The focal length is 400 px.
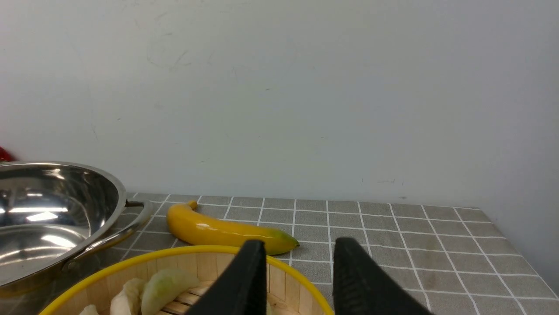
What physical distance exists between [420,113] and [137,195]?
0.44m

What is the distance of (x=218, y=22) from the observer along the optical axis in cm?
51.6

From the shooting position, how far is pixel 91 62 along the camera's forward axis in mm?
543

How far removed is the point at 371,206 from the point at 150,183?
13.54 inches

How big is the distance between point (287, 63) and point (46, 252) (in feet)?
1.22

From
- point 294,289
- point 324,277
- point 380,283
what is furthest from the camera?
point 324,277

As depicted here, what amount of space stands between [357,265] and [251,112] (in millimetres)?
485

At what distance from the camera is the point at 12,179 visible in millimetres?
491

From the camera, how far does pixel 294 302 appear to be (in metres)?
0.35

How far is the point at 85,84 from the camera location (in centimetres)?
55.6

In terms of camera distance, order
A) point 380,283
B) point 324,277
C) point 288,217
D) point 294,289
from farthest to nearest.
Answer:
point 288,217, point 324,277, point 294,289, point 380,283

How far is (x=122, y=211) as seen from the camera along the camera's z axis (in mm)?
408

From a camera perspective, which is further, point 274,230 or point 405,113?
point 405,113

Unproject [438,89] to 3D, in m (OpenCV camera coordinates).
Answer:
(0.206, -0.102, 0.542)

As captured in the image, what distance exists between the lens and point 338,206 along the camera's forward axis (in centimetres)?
59.4

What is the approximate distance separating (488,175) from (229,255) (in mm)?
418

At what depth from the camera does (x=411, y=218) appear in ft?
1.88

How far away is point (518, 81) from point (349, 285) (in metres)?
0.54

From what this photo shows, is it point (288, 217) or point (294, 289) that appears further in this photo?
point (288, 217)

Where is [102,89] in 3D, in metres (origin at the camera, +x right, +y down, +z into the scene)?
(-0.260, -0.106, 0.560)

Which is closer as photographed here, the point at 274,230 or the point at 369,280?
the point at 369,280

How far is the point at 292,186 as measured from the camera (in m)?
0.61

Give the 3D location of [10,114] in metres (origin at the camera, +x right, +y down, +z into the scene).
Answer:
(-0.402, -0.072, 0.576)
